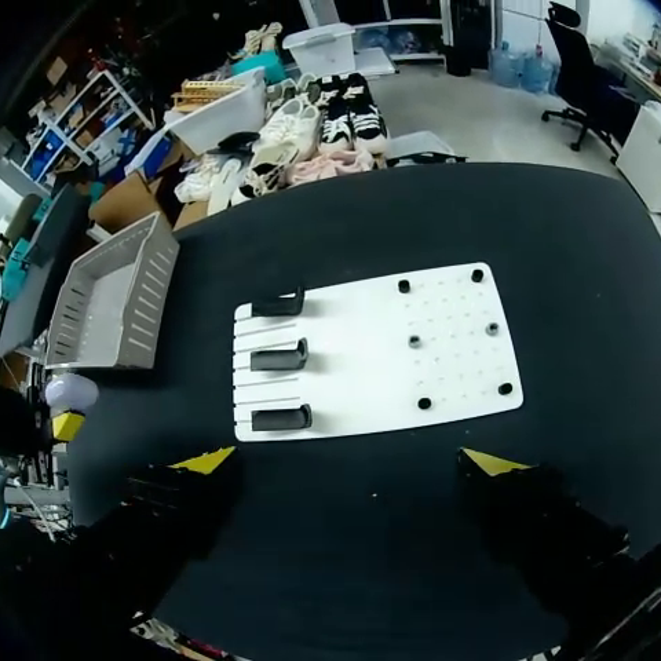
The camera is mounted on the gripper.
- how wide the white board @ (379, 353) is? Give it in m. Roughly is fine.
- 0.16m, roughly.
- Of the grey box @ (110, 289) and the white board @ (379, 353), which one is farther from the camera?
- The grey box lies farther out.
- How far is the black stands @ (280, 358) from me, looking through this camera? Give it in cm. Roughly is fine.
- Depth: 28cm.
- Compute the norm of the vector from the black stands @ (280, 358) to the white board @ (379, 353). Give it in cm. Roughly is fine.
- That's roughly 10cm.
